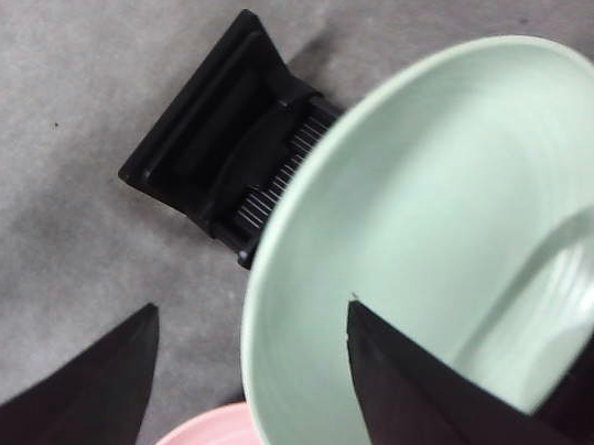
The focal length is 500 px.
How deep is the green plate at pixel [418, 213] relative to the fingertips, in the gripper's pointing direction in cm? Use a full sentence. The remaining forward travel before the fingers are even with the green plate at pixel [418, 213] is 8.7 centimeters.
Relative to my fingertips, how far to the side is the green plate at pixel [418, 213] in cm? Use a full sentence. The off-center distance of the green plate at pixel [418, 213] from the gripper centerline is 6.9 centimeters to the right.
